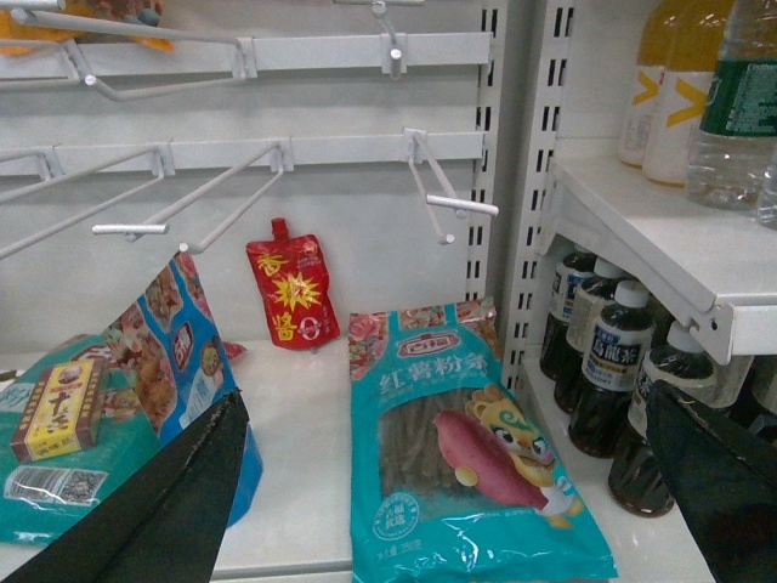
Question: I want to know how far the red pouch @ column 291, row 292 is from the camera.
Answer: 25.3 inches

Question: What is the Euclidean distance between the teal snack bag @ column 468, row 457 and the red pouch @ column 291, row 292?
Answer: 12.8 inches

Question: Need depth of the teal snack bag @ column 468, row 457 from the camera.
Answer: 17.2 inches

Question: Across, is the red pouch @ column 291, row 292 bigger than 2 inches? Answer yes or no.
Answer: yes

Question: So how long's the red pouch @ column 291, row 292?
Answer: 7.0 inches

